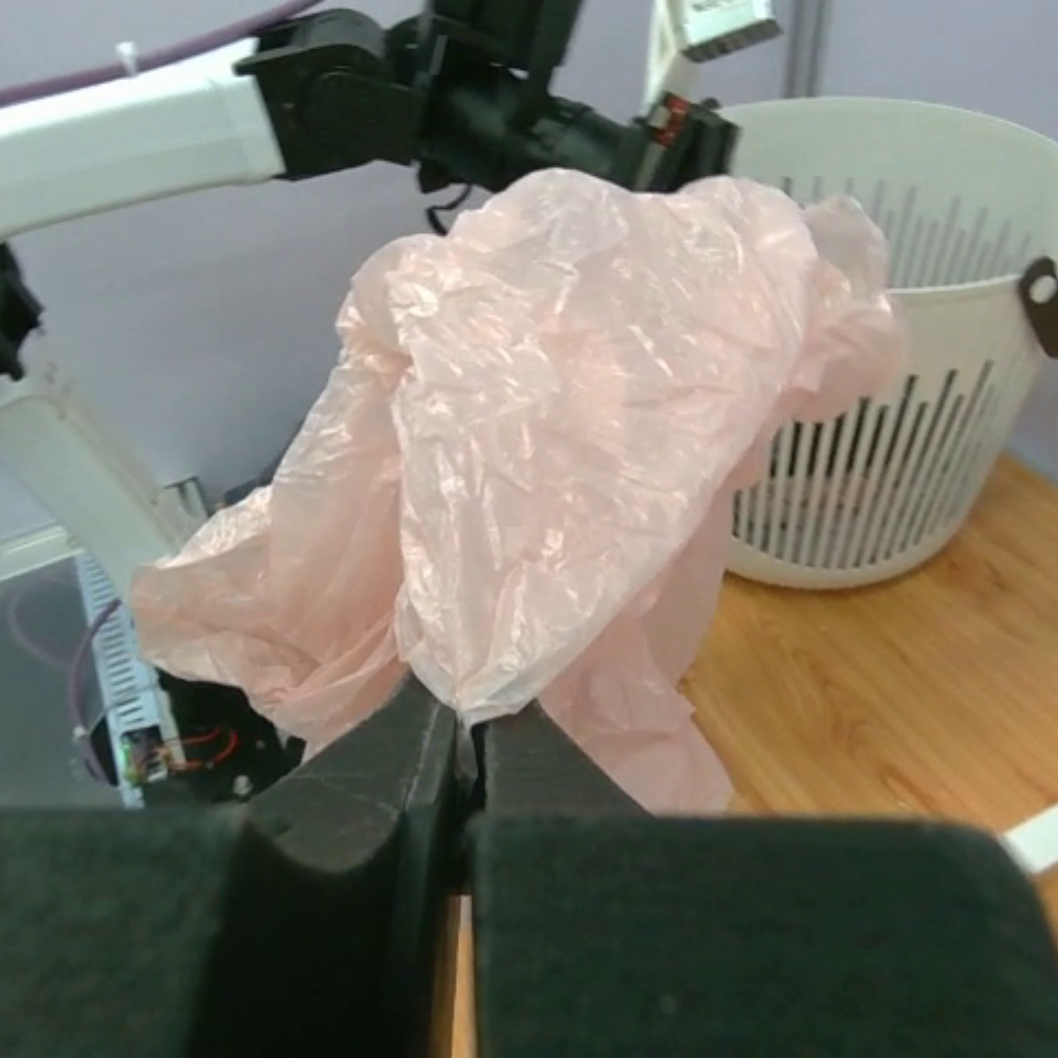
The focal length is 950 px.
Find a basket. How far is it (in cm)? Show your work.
Location: (990, 208)
Endpoints: (921, 104), (928, 556)
Apparent size = √((928 - 921)² + (556 - 104)²) = 452 px
True size ≈ 37.6 cm
Depth = focal length × true size / apparent size = 950 × 37.6 / 452 = 79.0 cm
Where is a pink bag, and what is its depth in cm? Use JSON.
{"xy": [477, 545], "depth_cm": 11.1}
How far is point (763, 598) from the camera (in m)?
0.80
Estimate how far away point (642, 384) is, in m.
0.13
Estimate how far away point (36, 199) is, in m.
0.46
